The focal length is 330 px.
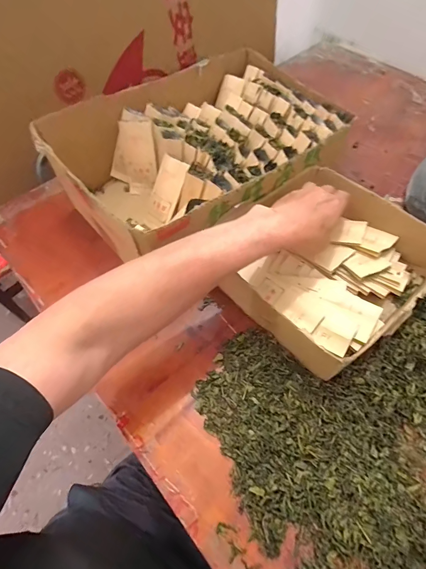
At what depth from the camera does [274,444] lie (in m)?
0.351

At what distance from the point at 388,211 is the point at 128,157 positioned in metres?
0.382

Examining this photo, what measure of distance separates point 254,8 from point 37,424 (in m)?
0.923

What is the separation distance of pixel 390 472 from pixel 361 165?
478 mm

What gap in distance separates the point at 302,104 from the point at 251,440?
47.7cm

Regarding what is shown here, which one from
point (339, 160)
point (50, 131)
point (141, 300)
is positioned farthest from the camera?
point (339, 160)

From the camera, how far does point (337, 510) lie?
1.035ft

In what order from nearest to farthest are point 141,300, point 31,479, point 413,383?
point 141,300, point 413,383, point 31,479

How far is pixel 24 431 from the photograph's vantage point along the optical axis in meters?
0.218

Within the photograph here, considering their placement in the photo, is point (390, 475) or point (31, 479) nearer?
point (390, 475)

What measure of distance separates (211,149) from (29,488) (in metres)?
1.147

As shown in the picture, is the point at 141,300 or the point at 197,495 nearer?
the point at 141,300

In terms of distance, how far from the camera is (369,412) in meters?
0.356

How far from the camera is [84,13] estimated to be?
1.919ft

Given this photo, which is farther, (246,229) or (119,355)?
(246,229)

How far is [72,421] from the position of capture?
1134 millimetres

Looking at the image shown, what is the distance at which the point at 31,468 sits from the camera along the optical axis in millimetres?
1048

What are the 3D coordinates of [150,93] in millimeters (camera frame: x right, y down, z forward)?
(-95, -290, 500)

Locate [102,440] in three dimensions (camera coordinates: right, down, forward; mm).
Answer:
(-371, 525, 1110)

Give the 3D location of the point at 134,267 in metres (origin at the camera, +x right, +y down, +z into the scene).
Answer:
(-0.068, -0.015, 0.288)

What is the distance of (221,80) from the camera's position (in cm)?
57.3

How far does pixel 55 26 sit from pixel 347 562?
0.843 m

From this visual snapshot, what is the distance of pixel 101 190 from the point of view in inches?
21.60
